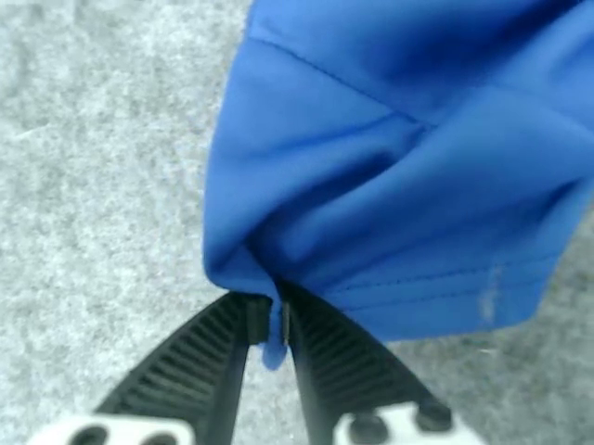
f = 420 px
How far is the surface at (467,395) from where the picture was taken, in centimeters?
13.3 cm
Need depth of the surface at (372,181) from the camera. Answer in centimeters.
11.0 cm
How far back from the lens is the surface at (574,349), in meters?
0.130 m
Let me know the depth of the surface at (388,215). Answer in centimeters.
11.2 cm
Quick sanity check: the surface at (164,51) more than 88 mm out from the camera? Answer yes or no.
yes
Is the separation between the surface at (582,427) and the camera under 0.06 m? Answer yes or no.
no
